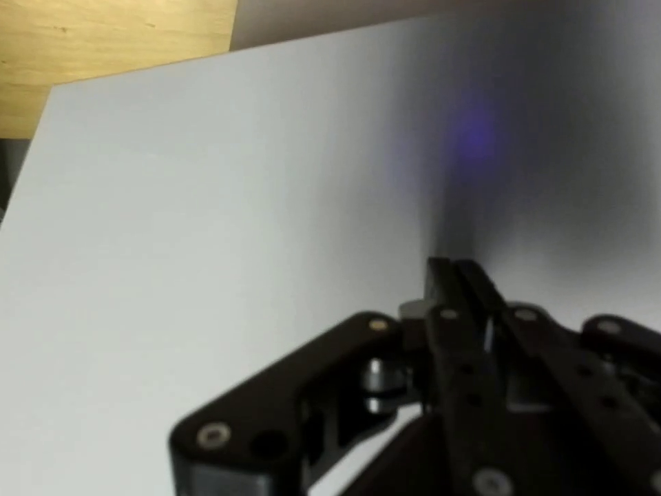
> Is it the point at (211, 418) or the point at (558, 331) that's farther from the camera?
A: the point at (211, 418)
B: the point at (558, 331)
B
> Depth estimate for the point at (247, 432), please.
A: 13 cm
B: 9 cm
B
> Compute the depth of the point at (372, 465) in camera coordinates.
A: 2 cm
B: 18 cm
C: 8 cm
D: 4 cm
C
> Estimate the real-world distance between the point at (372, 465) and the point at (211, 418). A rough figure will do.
3 cm
